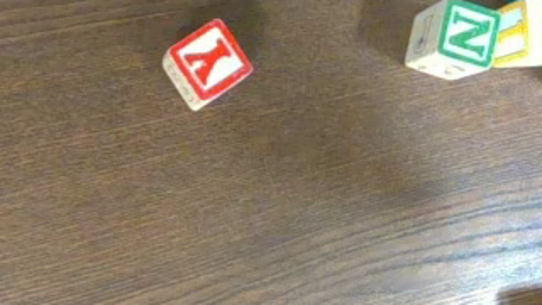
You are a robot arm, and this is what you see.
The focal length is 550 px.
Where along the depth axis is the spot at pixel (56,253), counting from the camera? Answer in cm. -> 25.8
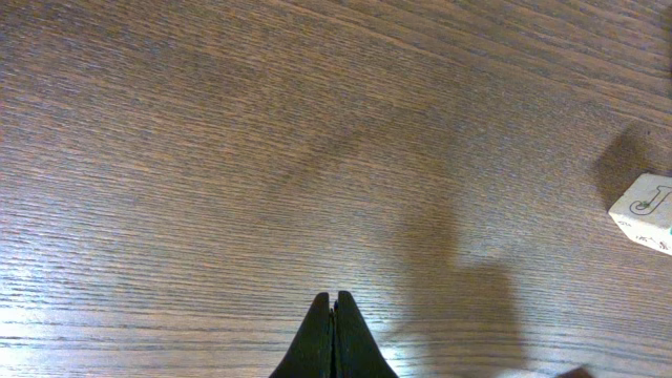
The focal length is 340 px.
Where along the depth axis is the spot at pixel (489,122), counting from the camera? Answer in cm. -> 16.3
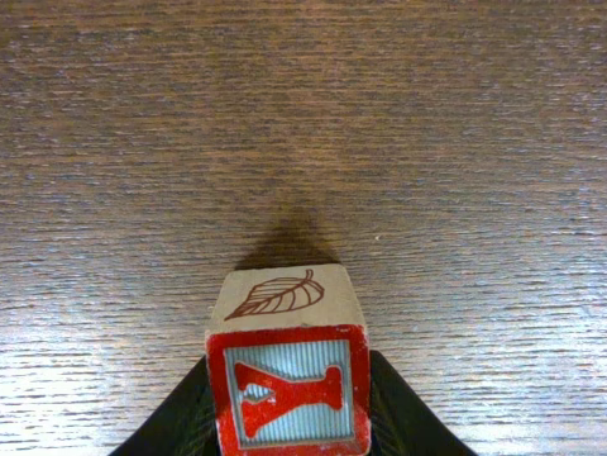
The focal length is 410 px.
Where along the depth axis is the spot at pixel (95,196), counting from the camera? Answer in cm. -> 10.1
